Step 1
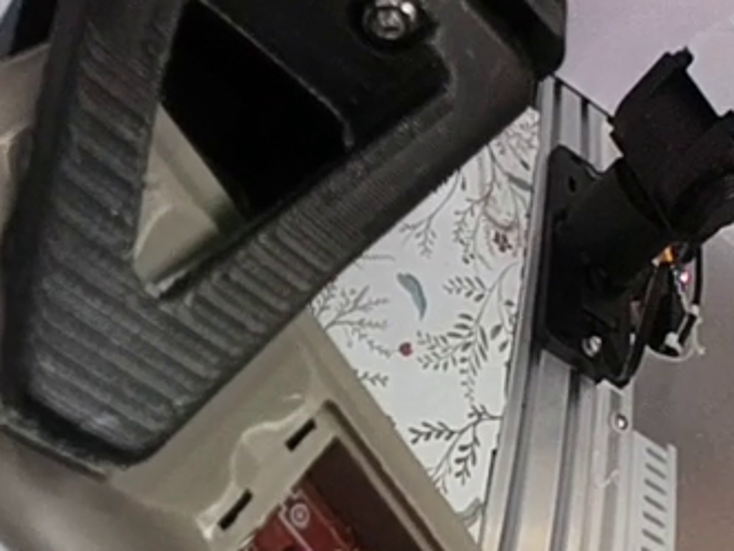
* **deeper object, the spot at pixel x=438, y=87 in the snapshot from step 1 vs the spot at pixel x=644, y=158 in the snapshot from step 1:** The spot at pixel x=644, y=158 in the snapshot from step 1.
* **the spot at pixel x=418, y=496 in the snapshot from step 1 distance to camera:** 96 millimeters.
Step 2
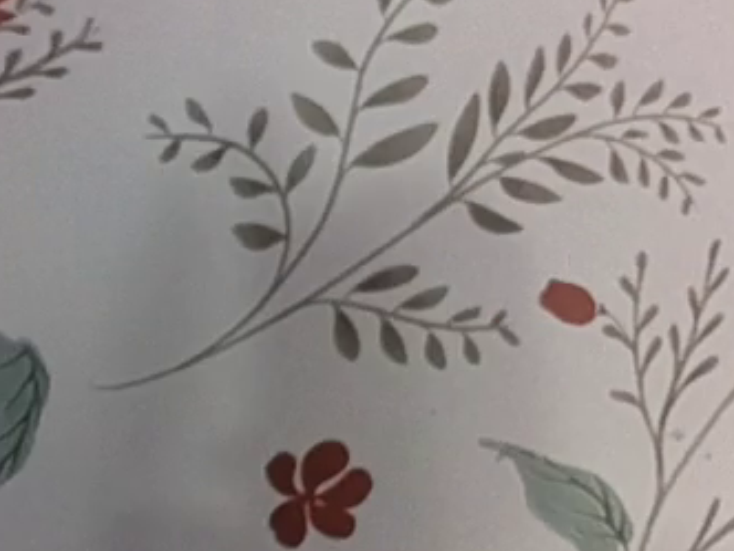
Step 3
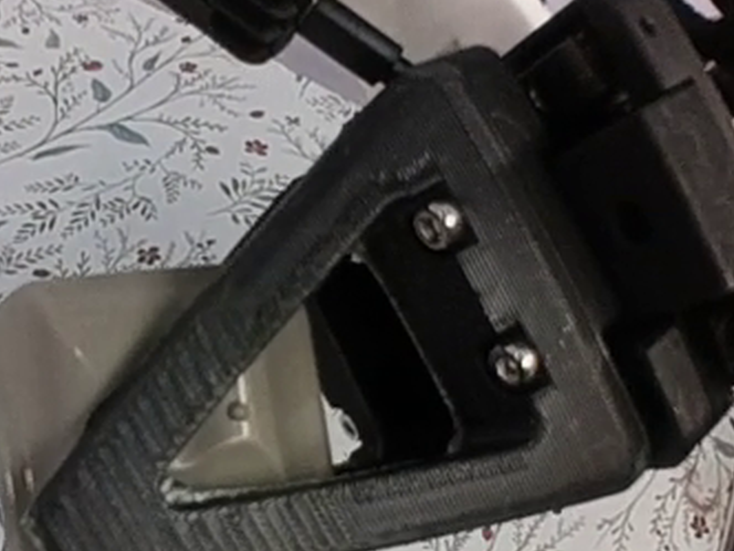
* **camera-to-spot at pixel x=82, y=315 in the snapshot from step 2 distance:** 105 millimeters.
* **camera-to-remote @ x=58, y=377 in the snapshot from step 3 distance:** 92 millimeters.
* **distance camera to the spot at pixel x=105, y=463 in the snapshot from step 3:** 83 millimeters.
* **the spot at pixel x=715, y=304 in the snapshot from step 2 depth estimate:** 115 millimeters.
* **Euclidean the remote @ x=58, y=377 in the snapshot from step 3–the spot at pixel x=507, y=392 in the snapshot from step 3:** 60 millimeters.
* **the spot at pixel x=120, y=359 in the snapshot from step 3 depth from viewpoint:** 95 millimeters.
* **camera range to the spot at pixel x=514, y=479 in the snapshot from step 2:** 112 millimeters.
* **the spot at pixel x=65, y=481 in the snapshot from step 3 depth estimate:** 81 millimeters.
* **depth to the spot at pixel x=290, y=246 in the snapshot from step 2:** 108 millimeters.
